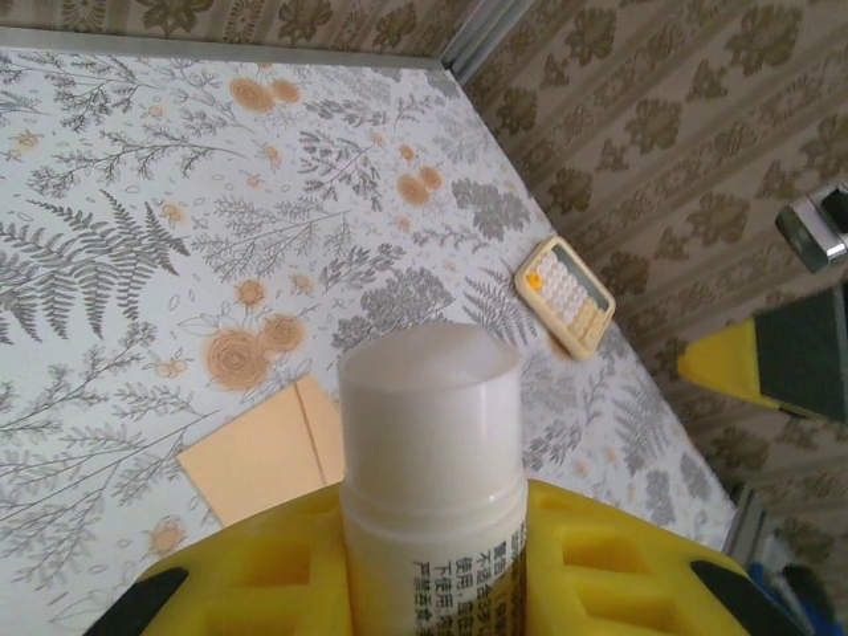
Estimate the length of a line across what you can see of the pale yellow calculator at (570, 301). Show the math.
True size ≈ 12.5 cm
Opposite edges: (531, 255), (600, 336)
Size in the image = √((600 − 531)² + (336 − 255)²) = 106 px
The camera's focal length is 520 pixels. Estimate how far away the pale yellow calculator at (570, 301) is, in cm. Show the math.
Distance from the camera = focal length × true size / size in the image = 520 × 12.5 / 106 = 61.3 cm
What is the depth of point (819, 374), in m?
0.216
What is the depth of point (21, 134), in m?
0.341
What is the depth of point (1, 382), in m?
0.277
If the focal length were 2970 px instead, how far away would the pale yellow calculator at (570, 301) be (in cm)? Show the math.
Distance from the camera = focal length × true size / size in the image = 2970 × 12.5 / 106 = 350.2 cm
